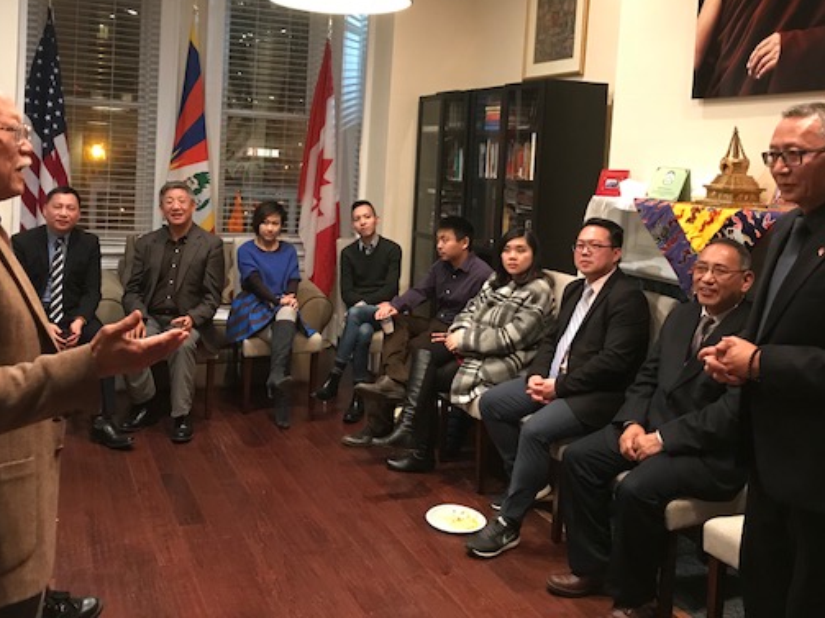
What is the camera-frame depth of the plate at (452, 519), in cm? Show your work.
Opposite edges: (424, 516), (486, 522)
True span across the view ≈ 26.0 cm
Span in pixels = √((486 - 424)² + (522 - 516)²) = 62 px
Focal length ≈ 850 px
Depth = focal length × true span / span in pixels = 850 × 26.0 / 62 = 356.5 cm
